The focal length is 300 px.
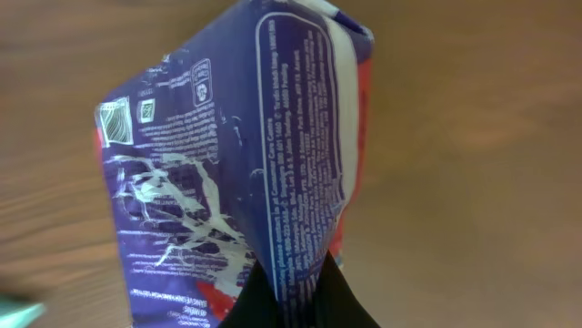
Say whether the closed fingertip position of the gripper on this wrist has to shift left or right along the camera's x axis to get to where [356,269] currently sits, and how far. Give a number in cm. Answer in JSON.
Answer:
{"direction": "right", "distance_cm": 6.6}

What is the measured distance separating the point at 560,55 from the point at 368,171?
0.262m

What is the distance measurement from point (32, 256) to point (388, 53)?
39.4cm

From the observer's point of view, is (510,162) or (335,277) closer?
(335,277)

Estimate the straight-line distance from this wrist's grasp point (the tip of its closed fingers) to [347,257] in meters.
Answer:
0.210

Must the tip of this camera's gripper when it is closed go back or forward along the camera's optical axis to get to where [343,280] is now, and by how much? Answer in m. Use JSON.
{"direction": "back", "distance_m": 0.025}

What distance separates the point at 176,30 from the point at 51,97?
0.437 ft

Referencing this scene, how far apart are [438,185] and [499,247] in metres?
0.091

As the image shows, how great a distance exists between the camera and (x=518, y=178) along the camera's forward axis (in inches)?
12.26

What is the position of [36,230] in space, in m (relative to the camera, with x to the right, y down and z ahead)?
(-0.228, 0.061, 0.265)

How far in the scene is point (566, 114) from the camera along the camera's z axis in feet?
1.060

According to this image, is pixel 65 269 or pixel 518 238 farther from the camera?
pixel 518 238

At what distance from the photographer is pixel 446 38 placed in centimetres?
31.8

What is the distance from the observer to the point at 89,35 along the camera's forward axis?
0.283 m

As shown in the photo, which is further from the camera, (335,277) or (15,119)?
(15,119)

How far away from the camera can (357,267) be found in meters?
0.288

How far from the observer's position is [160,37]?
11.38 inches

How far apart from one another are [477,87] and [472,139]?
0.192ft

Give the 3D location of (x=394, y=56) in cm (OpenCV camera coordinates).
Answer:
(11.2, -11.1, 31.0)

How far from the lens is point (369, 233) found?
0.959 feet

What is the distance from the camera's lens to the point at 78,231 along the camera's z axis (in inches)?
10.55

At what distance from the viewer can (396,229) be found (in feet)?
0.968

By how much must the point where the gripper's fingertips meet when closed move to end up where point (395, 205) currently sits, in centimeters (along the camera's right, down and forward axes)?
(10.8, 0.8, 20.2)

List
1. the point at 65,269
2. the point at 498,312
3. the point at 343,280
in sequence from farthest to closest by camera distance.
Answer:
the point at 498,312, the point at 65,269, the point at 343,280

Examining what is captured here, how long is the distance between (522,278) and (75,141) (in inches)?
18.24

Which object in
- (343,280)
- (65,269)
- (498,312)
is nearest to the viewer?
(343,280)

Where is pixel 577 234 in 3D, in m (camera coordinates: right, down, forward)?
(0.308, 0.076, 0.311)
